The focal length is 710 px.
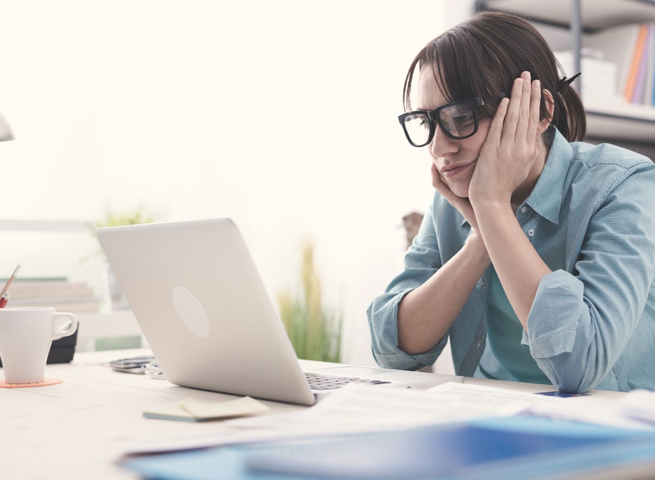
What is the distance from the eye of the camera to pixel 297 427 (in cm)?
58

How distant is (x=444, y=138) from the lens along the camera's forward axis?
4.04 feet

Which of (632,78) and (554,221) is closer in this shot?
(554,221)

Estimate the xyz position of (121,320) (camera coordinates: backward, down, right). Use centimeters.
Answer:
(-246, 28, -72)

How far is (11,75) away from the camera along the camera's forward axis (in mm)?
2490

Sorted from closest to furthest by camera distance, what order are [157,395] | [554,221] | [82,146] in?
[157,395] → [554,221] → [82,146]

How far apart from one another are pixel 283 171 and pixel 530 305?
5.88 ft

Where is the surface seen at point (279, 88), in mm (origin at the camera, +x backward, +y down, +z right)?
(-2734, -589, -187)

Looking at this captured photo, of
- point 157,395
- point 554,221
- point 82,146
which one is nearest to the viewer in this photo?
point 157,395

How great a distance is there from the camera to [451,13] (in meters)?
2.89

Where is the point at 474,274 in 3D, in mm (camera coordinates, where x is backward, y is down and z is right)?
(-1240, 60, 258)

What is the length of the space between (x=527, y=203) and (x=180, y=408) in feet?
2.44

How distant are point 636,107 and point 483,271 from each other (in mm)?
1892

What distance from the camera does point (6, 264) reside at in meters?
2.51

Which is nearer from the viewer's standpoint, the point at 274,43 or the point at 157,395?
the point at 157,395

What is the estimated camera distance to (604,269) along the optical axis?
105cm

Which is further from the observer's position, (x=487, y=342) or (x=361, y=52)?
(x=361, y=52)

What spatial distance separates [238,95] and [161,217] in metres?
0.55

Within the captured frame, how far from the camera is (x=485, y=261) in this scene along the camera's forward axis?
48.6 inches

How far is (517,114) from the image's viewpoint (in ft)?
4.01

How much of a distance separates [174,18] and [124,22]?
9.7 inches

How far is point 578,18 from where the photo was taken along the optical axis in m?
2.61

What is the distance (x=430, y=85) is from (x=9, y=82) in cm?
183
